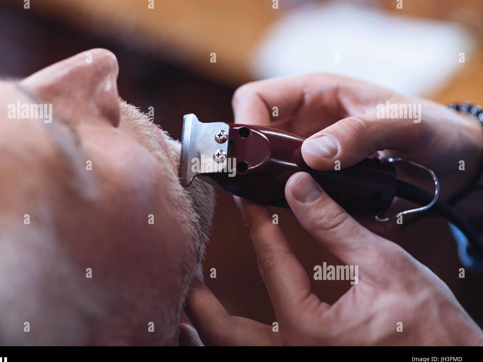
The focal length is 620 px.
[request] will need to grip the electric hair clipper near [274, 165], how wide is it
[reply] Roughly 43 millimeters
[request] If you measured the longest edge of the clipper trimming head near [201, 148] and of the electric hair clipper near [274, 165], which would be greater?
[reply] The electric hair clipper
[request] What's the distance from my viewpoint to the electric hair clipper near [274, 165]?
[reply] Roughly 353 millimeters
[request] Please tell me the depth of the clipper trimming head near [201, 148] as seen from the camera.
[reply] Roughly 353 millimeters
